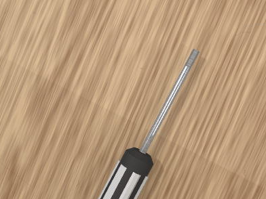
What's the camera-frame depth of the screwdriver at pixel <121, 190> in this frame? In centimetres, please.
19 cm.
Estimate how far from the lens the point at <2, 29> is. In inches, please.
9 in.
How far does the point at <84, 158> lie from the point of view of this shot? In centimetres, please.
21 cm.
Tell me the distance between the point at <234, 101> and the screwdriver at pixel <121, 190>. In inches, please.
3 in.
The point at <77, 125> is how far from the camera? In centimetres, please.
21 cm.
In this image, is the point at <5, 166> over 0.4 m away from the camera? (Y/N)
N.
